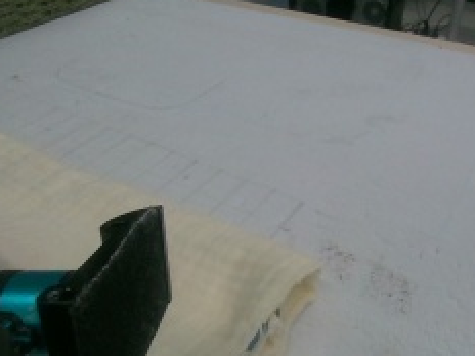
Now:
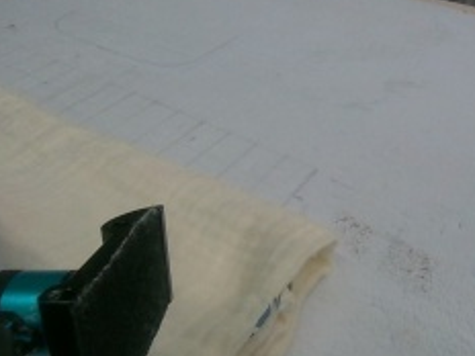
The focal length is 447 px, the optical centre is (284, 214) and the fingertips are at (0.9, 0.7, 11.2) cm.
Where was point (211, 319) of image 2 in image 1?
[206, 346]
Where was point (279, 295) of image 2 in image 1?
[267, 321]
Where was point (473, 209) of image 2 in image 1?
[450, 234]
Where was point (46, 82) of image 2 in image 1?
[48, 129]
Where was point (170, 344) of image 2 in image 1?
out of view
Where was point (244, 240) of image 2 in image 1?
[235, 271]
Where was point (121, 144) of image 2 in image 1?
[120, 185]
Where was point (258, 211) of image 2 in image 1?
[248, 244]
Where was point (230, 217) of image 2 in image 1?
[222, 251]
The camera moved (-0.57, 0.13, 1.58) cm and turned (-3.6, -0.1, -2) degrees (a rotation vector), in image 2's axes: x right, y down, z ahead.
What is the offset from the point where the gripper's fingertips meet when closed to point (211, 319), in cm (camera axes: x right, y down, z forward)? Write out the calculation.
Same point in image 1: (206, 346)
Lens distortion: small
Corrected for the turn = (206, 346) rotated by (3.6, 0.1, 2) degrees = (204, 313)
Shift in x = 204 − 211 = -7 px, too small to triangulate
Estimated depth ≈ 14.9 cm
Right of the camera = (x − centre x) × depth ÷ focal length = (211 − 284) × 14.9 ÷ 447 = -2.4 cm
Down from the camera = (y − centre y) × depth ÷ focal length = (319 − 214) × 14.9 ÷ 447 = 3.5 cm
Offset = (right, down, depth) − fingertips = (-2.4, 3.5, 14.9) − (0.9, 0.7, 11.2) = (-3.3, 2.8, 3.7) cm
Between the fingers? no
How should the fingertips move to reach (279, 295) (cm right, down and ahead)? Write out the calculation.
Same point in image 1: (267, 321)
Lens distortion: small
Corrected for the turn = (267, 321) rotated by (3.6, 0.1, 2) degrees = (265, 291)
Shift in x = 265 − 279 = -14 px
Pixels from centre = 265 − 284 = -19 px
Depth = (focal length × move right − pixels from centre × move ahead) ÷ shift = (447 × (-0.57) − (-19) × 1.58) ÷ (-14) = (-254.79 − (-30.02)) ÷ (-14) = -224.77 ÷ (-14) = 16.1 cm
Right of the camera = (x − centre x) × depth ÷ focal length = (279 − 284) × 16.1 ÷ 447 = -0.2 cm
Down from the camera = (y − centre y) × depth ÷ focal length = (295 − 214) × 16.1 ÷ 447 = 2.9 cm
Offset = (right, down, depth) − fingertips = (-0.2, 2.9, 16.1) − (0.9, 0.7, 11.2) = (-1.1, 2.2, 4.9) cm
Between the fingers? no
